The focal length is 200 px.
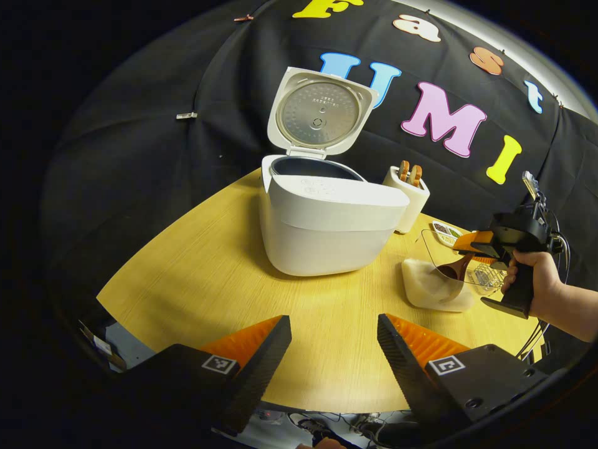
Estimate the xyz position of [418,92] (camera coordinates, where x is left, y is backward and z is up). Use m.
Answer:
(-0.430, -0.504, 0.599)

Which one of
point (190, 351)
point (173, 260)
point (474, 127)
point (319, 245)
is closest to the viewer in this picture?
point (190, 351)

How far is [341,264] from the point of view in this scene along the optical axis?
12.79 inches

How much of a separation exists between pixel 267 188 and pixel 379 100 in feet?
2.091

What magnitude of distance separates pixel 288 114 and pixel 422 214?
2.215 feet

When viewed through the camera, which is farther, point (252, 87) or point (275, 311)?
point (252, 87)

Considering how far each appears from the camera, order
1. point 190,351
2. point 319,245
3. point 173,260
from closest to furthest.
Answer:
point 190,351
point 319,245
point 173,260

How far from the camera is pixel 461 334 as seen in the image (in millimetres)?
246

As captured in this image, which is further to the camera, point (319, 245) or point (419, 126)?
point (419, 126)

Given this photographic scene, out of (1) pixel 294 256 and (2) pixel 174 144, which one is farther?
(2) pixel 174 144

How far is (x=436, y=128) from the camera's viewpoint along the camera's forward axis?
563 mm

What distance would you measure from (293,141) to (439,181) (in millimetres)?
653

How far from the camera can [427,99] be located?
505 mm

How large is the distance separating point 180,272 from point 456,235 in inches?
33.56

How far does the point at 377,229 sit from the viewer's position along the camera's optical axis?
28.1cm

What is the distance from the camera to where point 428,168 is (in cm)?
66.7

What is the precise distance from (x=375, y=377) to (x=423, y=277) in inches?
9.31

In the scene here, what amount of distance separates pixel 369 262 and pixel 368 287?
57mm

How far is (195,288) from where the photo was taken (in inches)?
11.32

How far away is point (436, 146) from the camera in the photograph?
0.608 meters

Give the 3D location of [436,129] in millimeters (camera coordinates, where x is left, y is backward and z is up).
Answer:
(-524, -564, 443)

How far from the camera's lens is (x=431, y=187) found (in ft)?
2.306

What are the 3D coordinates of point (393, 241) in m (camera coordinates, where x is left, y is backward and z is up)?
(-0.261, -0.508, -0.054)
